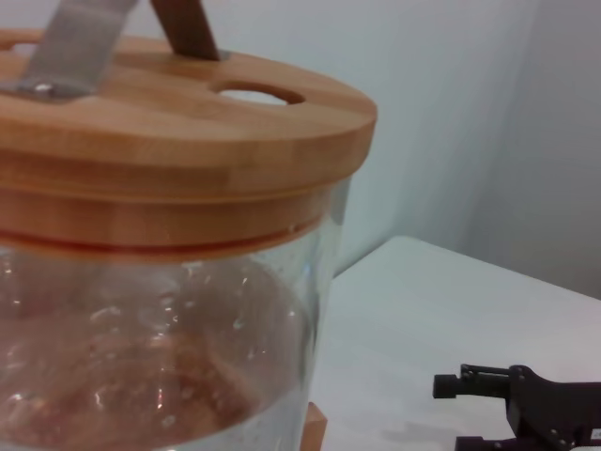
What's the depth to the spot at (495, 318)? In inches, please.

28.0

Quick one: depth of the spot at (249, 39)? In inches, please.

18.6

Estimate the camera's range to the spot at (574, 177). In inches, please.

49.0

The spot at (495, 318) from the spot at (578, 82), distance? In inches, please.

27.5

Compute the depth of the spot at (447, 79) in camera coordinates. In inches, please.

34.4

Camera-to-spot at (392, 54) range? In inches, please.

27.0

